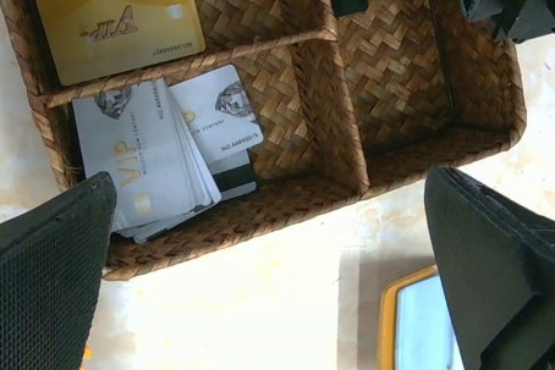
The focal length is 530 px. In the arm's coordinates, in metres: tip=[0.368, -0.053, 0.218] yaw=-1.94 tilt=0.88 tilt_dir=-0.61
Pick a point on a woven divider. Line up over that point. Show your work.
Woven divider: at (382, 88)
Spot straight below the gripper: (195, 137)
Gap right in the image ≈ 0.131 m
Gap up in the image ≈ 0.032 m
Image right, in the arm's axes = (cos(yaw), sin(yaw)) = (cos(-1.94), sin(-1.94)) = (-0.361, -0.933)
Image up, in the arm's axes = (-sin(yaw), cos(yaw)) = (0.933, -0.361)
Move = gap right × image right + gap up × image up = 0.131 × (-0.361, -0.933) + 0.032 × (0.933, -0.361) = (-0.017, -0.134) m
New position = tip + move = (0.368, -0.053) + (-0.017, -0.134) = (0.351, -0.187) m
Length of the move = √((-0.017)² + (-0.134)²) = 0.135 m
Lined up before moving (within 0.02 m)? 0.135 ≥ 0.02, so no
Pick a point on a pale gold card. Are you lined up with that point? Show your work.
Pale gold card: at (122, 22)
Spot straight below the gripper: (195, 137)
Gap right in the image ≈ -0.044 m
Gap up in the image ≈ 0.069 m
Image right, in the arm's axes = (cos(yaw), sin(yaw)) = (cos(-1.94), sin(-1.94)) = (-0.361, -0.933)
Image up, in the arm's axes = (-sin(yaw), cos(yaw)) = (0.933, -0.361)
Move = gap right × image right + gap up × image up = -0.044 × (-0.361, -0.933) + 0.069 × (0.933, -0.361) = (0.080, 0.016) m
New position = tip + move = (0.368, -0.053) + (0.080, 0.016) = (0.448, -0.037) m
Length of the move = √(0.080² + 0.016²) = 0.082 m
Lined up (within 0.02 m)? 0.082 ≥ 0.02, so no
